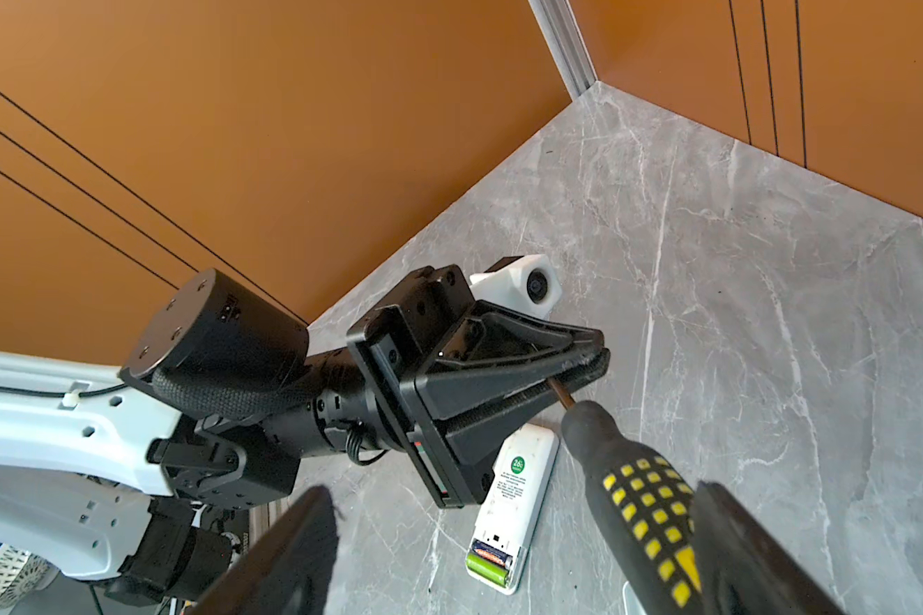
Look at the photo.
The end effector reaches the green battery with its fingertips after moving 2 centimeters to the left, 34 centimeters down and 19 centimeters forward.
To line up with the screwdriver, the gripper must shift right.
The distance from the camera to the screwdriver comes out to 11 centimeters.
